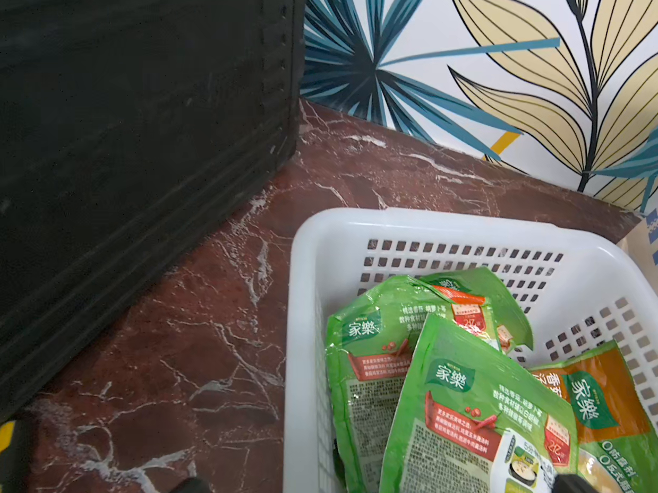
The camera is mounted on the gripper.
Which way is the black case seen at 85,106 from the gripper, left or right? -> left
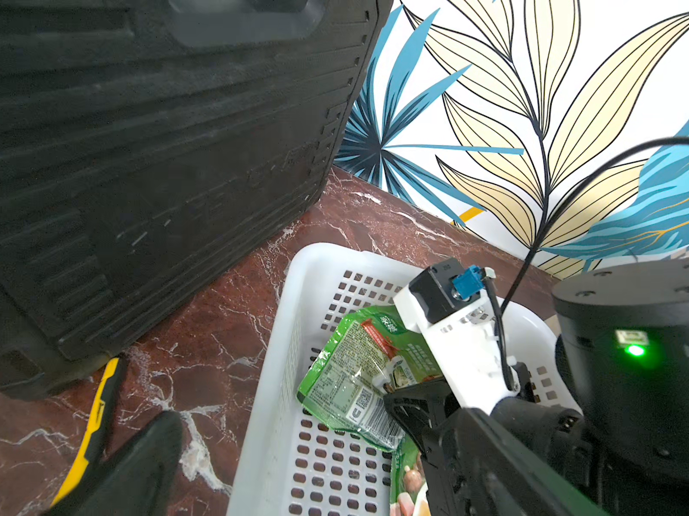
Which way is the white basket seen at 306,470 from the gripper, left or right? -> left
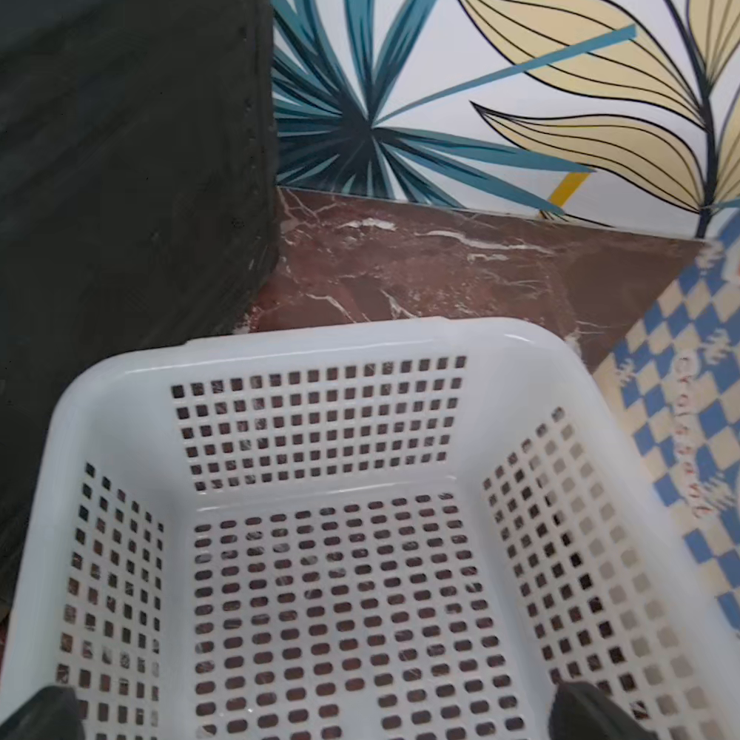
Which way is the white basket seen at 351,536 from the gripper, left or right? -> right
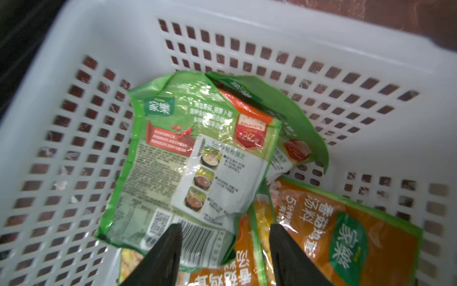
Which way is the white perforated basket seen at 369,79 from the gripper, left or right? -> right
